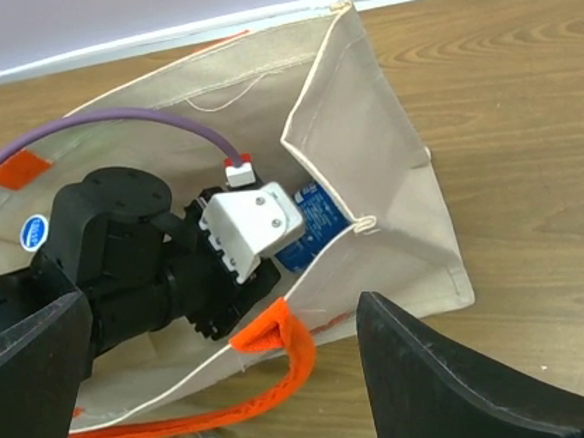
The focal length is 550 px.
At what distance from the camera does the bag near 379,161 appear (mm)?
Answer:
Around 363 millimetres.
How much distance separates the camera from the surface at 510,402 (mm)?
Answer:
Around 77 millimetres.
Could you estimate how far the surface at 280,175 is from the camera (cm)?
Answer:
Around 44.7 centimetres.
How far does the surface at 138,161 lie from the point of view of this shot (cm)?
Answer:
Around 42.6 centimetres.
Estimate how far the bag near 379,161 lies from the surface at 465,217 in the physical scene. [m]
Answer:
Around 0.169 metres.
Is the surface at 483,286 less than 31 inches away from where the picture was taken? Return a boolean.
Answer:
True
